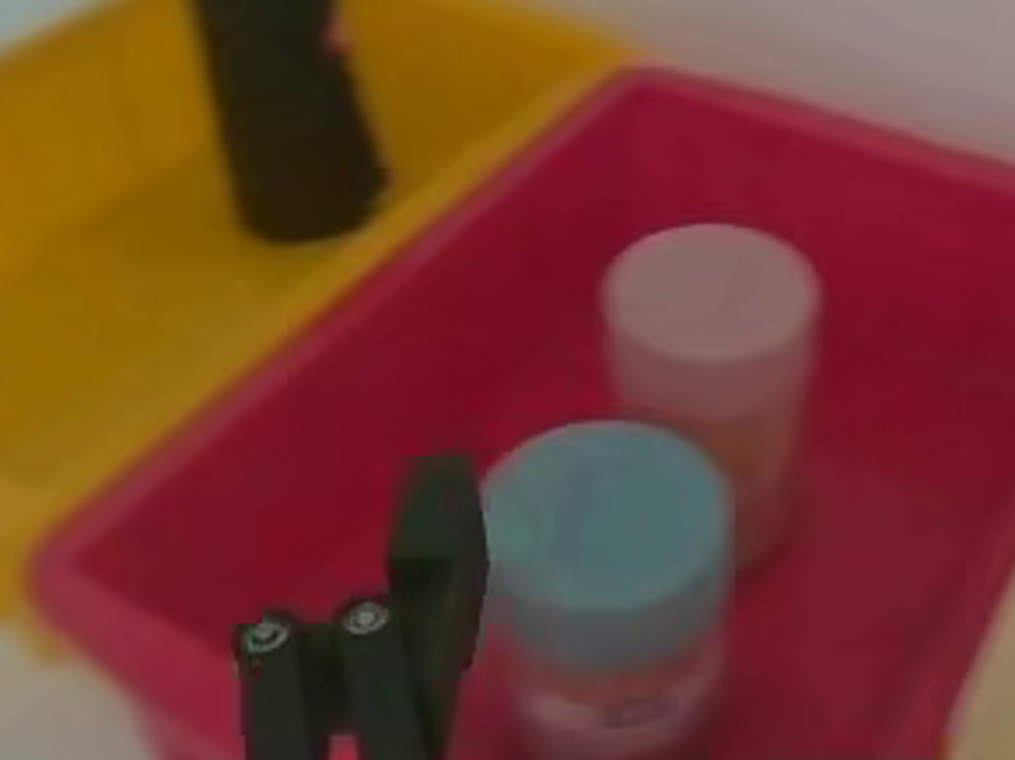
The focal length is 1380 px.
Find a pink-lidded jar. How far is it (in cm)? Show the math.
Pixel: (705, 302)
Edges: (614, 381), (805, 403)
Size in the image = sqrt((805 - 614)^2 + (403 - 381)^2) = 192 px
Actual size: about 4.6 cm
Distance = focal length * actual size / size in the image = 1380 * 4.6 / 192 = 33.1 cm
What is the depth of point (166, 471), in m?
0.294
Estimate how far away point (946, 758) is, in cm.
23.6
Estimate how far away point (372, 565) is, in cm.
36.1
